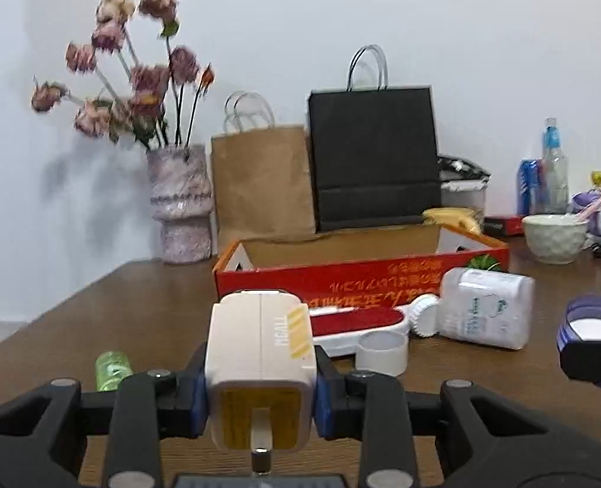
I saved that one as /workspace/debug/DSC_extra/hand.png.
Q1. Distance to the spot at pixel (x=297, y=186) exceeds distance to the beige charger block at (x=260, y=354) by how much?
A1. The spot at pixel (x=297, y=186) is 781 mm farther back.

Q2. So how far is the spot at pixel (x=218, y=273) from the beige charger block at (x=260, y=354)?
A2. roughly 337 mm

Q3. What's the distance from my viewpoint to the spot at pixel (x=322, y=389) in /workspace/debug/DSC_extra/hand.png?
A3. I'd say 112 mm.

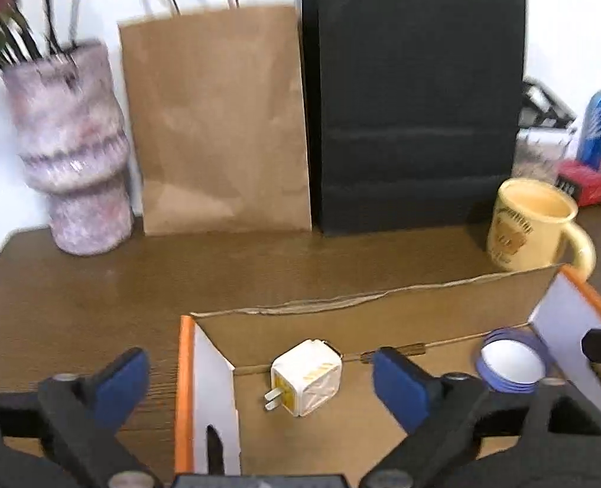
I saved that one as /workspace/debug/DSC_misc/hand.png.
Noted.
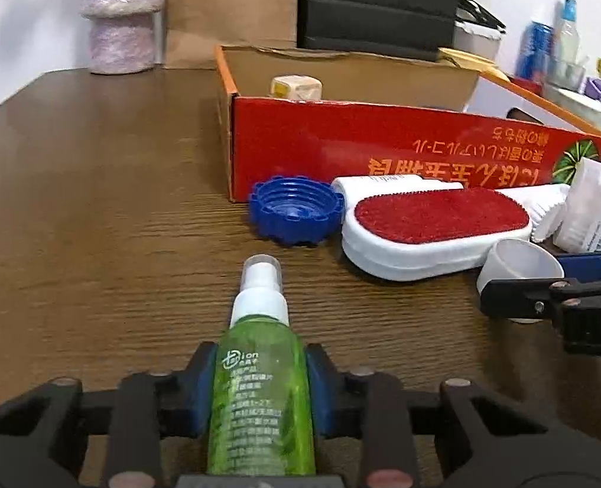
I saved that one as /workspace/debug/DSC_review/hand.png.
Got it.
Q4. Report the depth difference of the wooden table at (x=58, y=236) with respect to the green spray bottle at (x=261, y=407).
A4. 126 mm more distance.

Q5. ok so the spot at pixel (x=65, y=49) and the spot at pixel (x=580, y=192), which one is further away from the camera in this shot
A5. the spot at pixel (x=65, y=49)

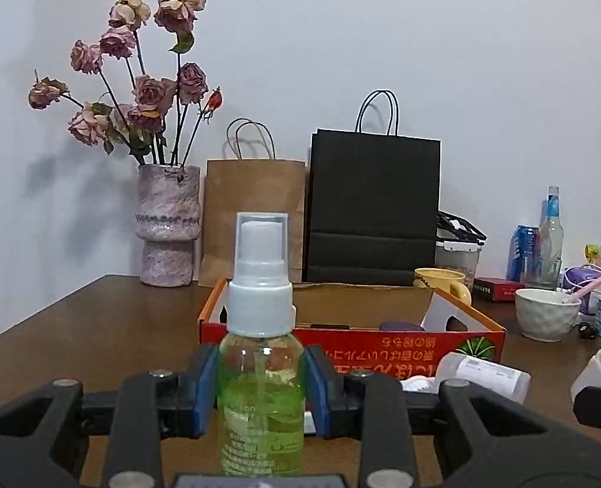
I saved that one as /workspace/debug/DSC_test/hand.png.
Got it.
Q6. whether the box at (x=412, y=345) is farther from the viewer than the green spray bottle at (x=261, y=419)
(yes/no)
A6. yes

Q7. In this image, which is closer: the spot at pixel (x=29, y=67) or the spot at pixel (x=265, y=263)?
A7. Should be the spot at pixel (x=265, y=263).

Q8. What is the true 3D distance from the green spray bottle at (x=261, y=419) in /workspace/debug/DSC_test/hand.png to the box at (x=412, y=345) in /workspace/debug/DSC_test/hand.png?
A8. My estimate is 337 mm.

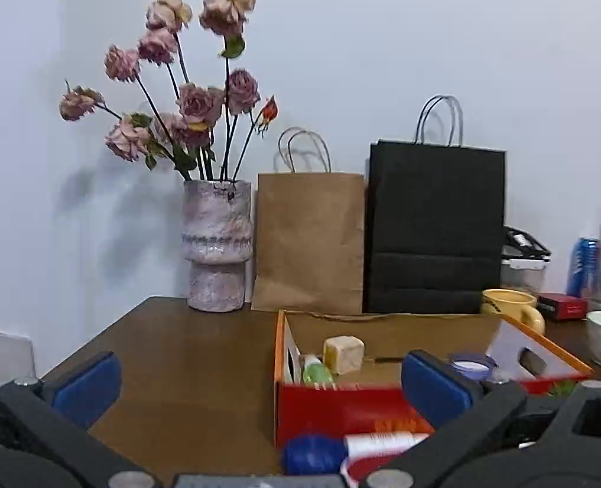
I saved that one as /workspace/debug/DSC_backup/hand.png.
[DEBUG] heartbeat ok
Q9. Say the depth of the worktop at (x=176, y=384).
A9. About 499 mm from the camera.

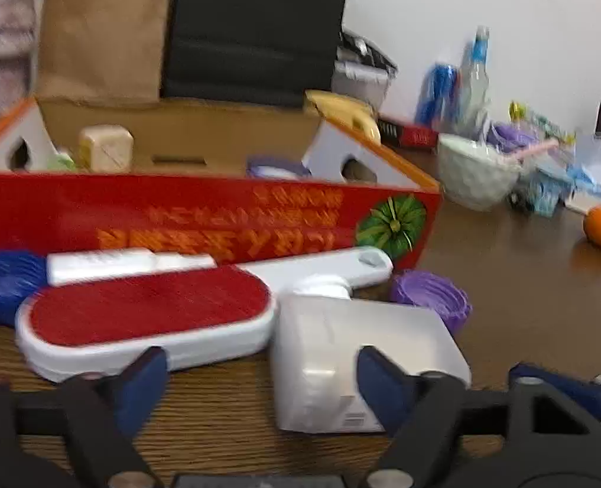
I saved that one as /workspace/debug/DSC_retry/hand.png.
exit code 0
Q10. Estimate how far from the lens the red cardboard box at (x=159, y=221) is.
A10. Estimated at 250 mm.

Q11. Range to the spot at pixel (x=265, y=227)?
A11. Looks like 279 mm.

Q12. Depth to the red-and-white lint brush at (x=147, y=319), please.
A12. The depth is 193 mm.

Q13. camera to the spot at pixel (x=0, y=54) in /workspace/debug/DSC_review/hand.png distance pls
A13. Roughly 615 mm from the viewpoint.

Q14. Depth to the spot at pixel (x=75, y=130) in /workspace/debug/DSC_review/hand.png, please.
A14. 385 mm or so.

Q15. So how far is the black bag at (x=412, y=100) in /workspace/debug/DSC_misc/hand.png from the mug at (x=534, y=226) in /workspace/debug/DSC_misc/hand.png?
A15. About 190 mm apart.

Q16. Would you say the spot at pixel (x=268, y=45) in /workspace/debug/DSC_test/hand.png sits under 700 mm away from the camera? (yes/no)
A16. no

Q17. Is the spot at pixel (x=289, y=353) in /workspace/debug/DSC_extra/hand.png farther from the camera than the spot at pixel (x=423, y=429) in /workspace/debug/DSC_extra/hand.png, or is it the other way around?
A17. The spot at pixel (x=289, y=353) in /workspace/debug/DSC_extra/hand.png is further away.

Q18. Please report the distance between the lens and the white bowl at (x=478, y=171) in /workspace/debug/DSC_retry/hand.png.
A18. It's roughly 503 mm from the lens.

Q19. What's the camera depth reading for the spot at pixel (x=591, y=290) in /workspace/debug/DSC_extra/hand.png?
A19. Roughly 494 mm.

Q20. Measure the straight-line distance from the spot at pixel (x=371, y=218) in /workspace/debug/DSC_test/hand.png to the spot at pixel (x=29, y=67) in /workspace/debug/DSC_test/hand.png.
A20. Roughly 890 mm.

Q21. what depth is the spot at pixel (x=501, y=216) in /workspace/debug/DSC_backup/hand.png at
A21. The camera is 763 mm from the spot at pixel (x=501, y=216) in /workspace/debug/DSC_backup/hand.png.

